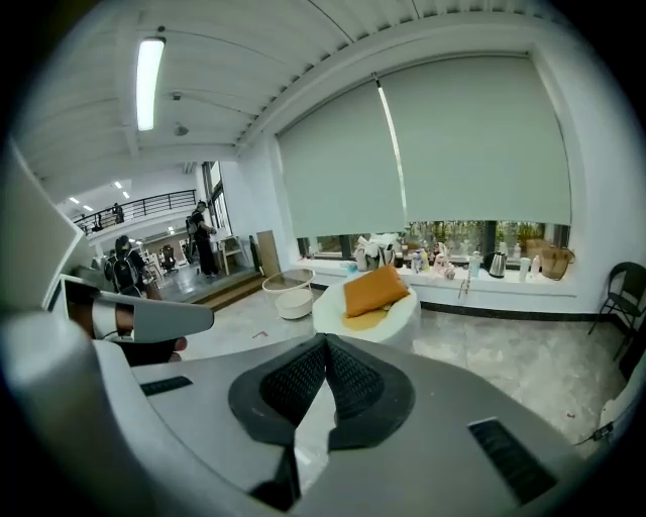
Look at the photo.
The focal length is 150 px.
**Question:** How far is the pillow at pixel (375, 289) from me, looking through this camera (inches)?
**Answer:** 48.3 in

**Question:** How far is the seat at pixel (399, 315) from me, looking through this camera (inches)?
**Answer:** 38.1 in

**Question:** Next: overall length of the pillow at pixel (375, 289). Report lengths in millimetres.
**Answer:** 517 mm

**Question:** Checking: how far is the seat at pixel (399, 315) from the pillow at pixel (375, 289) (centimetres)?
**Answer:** 31.0 cm

